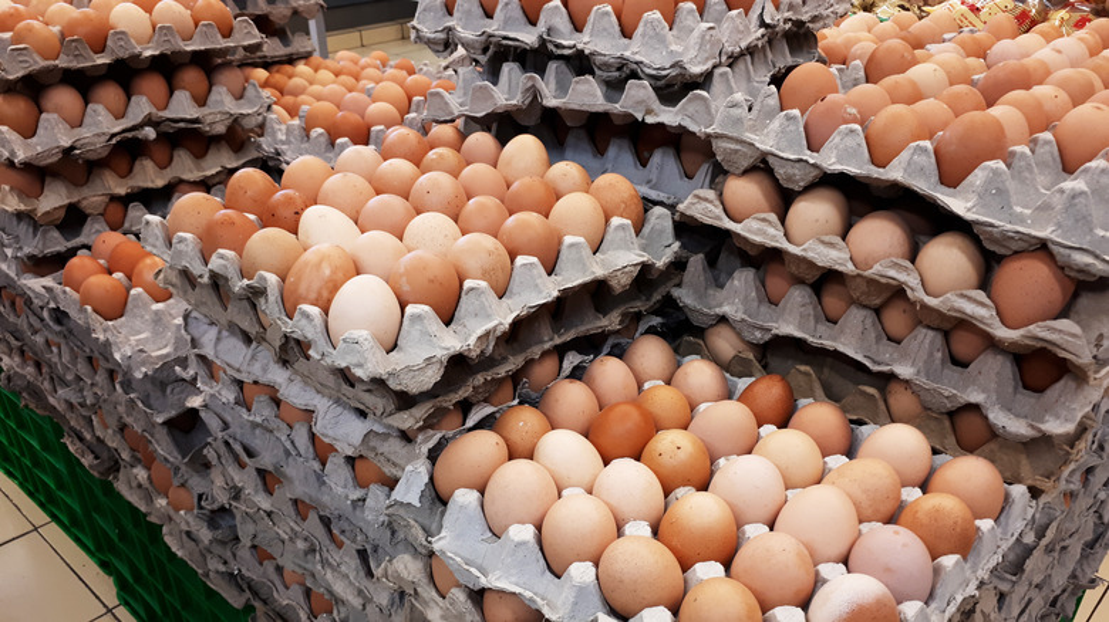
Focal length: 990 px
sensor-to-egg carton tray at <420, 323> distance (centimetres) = 62.0
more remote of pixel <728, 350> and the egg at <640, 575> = pixel <728, 350>
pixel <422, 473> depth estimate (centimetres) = 65.0
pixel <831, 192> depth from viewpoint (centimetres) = 73.2
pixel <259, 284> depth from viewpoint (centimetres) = 65.3
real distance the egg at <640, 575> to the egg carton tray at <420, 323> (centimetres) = 20.4
